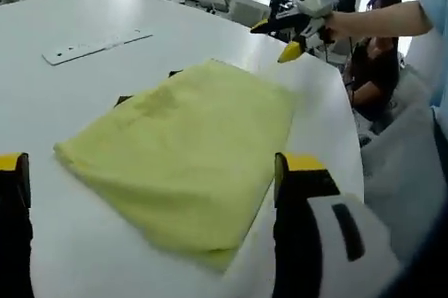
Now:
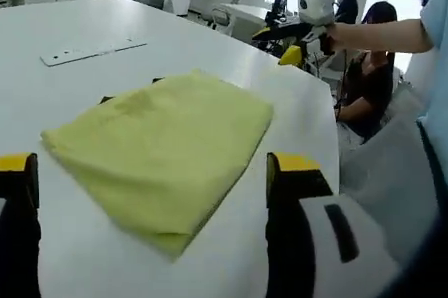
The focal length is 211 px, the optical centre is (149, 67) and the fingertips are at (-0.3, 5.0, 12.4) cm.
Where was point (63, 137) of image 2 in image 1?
[80, 150]
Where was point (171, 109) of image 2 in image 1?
[194, 106]
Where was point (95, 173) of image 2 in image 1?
[123, 190]
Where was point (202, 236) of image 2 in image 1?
[244, 248]
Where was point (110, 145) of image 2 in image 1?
[135, 154]
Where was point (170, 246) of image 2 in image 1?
[219, 265]
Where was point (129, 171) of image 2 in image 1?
[161, 183]
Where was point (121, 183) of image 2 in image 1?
[153, 199]
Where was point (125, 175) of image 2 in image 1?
[157, 188]
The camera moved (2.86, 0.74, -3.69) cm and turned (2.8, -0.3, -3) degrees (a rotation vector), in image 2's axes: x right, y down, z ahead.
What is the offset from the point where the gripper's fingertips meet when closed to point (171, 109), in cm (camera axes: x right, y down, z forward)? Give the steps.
Match in image 1: (194, 106)
Lens distortion: small
With the camera's turn undone = (194, 106) rotated by (-2.8, 0.3, 3) degrees = (193, 119)
Shift in x = 193 - 171 = 22 px
Pixels from centre = 193 - 149 = 44 px
Depth = (focal length * move right - pixels from centre * move ahead) / shift = (211 * 2.86 - 44 * (-3.69)) / 22 = (603.46 - (-162.36)) / 22 = 765.82 / 22 = 34.8 cm
Right of the camera: about 3.7 cm
Down from the camera: about 7.1 cm
Offset = (right, down, depth) - fingertips = (3.7, 7.1, 34.8) - (-0.3, 5.0, 12.4) = (4.0, 2.1, 22.4) cm
Would closing now pinch that exact spot? no
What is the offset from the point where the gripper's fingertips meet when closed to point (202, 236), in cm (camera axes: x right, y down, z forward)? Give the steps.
Match in image 1: (244, 248)
Lens distortion: too large to triangulate
Depth by eye: about 15.7 cm
Right of the camera: about 5.3 cm
Down from the camera: about 17.2 cm
Offset = (right, down, depth) - fingertips = (5.3, 17.2, 15.7) - (-0.3, 5.0, 12.4) = (5.6, 12.2, 3.3) cm
Would closing now pinch that exact spot? no
